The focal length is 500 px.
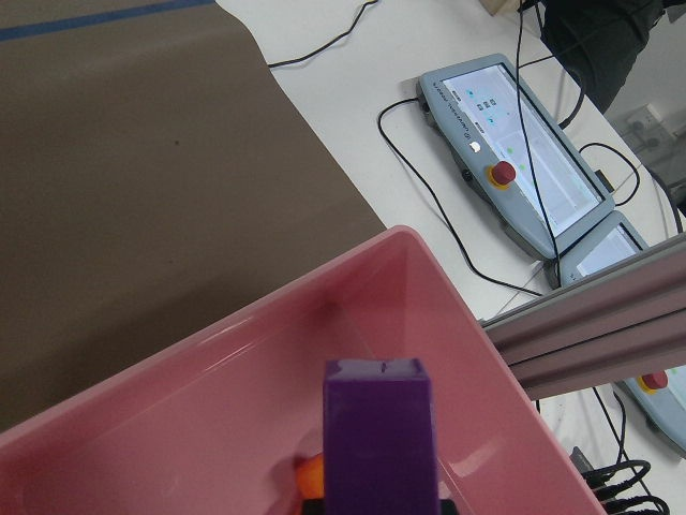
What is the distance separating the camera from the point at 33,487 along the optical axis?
246 millimetres

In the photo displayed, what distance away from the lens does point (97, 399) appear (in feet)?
0.632

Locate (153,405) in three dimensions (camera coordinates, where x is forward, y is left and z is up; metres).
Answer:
(0.283, 0.108, -0.082)

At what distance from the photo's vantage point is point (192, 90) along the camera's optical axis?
393 mm

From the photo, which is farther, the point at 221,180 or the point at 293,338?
the point at 221,180

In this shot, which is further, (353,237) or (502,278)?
(502,278)

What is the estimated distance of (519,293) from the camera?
62.3cm

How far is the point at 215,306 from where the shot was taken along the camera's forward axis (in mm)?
328

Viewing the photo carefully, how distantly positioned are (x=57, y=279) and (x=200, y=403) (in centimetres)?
11.2

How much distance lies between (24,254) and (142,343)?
0.085 metres

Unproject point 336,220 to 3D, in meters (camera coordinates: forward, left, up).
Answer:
(0.404, 0.006, 0.032)

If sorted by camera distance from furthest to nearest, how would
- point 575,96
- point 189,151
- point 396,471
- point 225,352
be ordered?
point 575,96 > point 189,151 > point 225,352 > point 396,471

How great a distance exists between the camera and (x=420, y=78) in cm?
66.4

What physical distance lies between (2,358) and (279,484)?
0.168 m

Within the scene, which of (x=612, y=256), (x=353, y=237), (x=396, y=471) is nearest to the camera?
(x=396, y=471)

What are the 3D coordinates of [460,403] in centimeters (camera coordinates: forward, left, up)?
(32.0, -7.5, -9.2)

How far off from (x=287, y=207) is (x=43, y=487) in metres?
0.234

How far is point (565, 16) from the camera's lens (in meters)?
1.038

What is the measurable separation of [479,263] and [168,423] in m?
0.433

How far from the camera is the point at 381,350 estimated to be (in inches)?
13.98

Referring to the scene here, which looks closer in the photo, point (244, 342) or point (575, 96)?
point (244, 342)

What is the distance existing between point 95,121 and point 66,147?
0.030 metres

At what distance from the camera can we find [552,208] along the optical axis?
67.3cm
